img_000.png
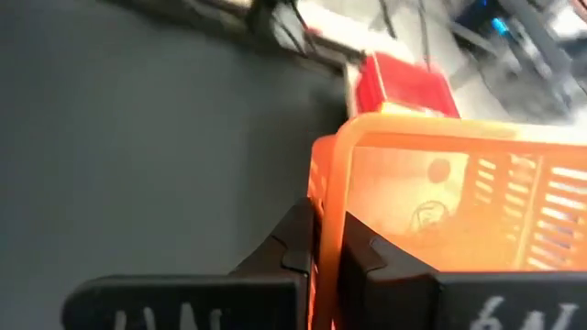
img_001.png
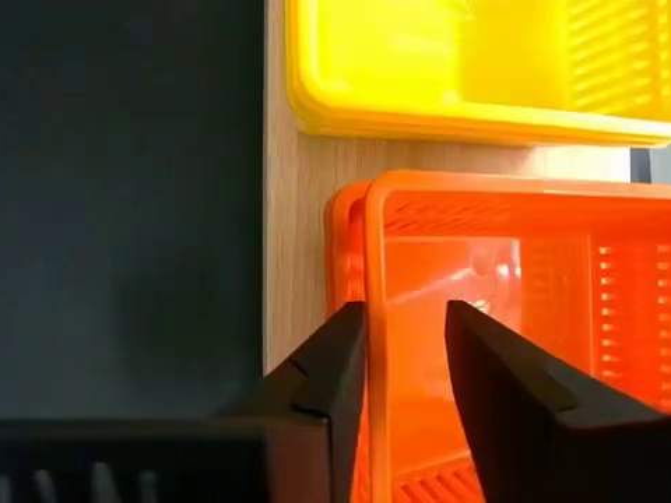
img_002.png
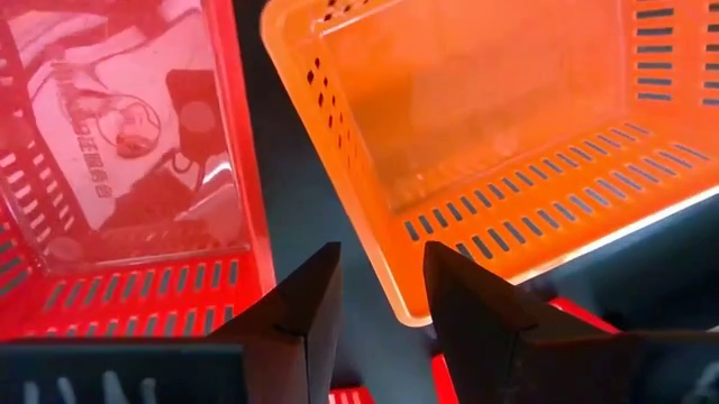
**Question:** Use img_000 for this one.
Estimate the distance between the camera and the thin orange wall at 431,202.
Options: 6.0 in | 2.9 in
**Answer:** 6.0 in

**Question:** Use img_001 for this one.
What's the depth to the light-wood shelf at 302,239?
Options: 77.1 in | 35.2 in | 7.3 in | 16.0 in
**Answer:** 7.3 in

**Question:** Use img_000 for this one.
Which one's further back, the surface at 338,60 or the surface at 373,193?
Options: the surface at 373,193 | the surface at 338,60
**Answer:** the surface at 338,60

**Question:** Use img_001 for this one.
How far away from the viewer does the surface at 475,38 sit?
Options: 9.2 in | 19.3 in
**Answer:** 9.2 in

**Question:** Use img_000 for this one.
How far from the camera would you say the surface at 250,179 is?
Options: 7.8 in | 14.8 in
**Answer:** 14.8 in

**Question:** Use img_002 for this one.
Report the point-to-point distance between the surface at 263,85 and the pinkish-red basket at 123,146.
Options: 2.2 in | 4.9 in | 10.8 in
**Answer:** 2.2 in

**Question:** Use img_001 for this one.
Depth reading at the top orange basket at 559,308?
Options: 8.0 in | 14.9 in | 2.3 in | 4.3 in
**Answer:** 8.0 in

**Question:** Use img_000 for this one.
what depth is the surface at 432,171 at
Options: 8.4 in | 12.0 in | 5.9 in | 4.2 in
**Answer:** 5.9 in

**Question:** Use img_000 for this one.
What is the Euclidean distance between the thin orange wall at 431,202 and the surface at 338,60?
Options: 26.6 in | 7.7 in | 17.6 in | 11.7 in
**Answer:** 17.6 in

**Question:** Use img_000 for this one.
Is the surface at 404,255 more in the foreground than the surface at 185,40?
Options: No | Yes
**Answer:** Yes

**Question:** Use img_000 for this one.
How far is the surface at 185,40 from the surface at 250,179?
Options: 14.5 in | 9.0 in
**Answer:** 9.0 in

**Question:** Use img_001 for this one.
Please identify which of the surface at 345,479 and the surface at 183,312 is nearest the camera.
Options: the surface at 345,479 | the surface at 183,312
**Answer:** the surface at 345,479

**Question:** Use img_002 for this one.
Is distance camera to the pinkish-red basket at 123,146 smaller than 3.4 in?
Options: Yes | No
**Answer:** No

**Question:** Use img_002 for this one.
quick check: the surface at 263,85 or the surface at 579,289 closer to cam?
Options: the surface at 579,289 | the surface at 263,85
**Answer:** the surface at 263,85

